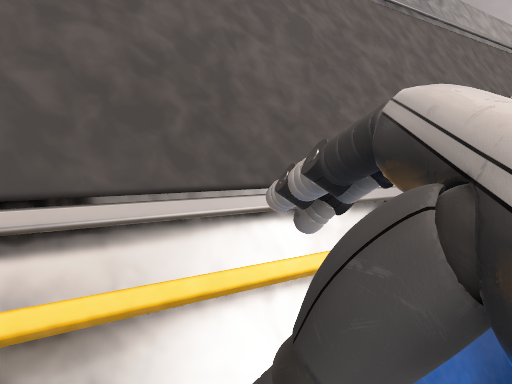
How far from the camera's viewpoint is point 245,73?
678mm

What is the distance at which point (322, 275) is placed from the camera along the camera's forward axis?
9.5cm

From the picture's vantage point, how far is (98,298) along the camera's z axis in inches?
14.67

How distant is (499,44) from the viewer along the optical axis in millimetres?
1598

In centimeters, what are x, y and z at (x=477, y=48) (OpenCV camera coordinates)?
(66.7, -43.2, 143.3)

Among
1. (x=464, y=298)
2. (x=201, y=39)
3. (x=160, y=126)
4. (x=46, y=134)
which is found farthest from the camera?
(x=201, y=39)

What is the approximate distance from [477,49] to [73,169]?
1.353 m

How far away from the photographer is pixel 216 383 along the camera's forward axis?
43.2 centimetres

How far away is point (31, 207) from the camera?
41.5 centimetres

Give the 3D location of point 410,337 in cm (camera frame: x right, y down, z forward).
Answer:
(2.7, 2.5, 8.3)

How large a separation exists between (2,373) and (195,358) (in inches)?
6.21

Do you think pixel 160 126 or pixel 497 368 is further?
pixel 497 368

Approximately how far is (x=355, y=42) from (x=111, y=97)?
59.3cm

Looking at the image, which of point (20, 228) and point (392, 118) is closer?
point (392, 118)

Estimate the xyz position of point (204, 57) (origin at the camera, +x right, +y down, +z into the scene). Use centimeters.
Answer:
(-6.9, -18.1, 64.1)

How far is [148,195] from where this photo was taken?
1.614 feet

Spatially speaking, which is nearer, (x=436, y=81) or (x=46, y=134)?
(x=46, y=134)

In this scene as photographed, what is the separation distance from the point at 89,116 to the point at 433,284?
46.0 cm

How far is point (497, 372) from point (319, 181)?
95.37 inches

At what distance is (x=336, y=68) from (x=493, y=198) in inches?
31.89

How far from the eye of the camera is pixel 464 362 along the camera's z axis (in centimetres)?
207.2

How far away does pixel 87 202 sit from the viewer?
17.64 inches

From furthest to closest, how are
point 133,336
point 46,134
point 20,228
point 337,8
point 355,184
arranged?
point 337,8
point 46,134
point 133,336
point 20,228
point 355,184
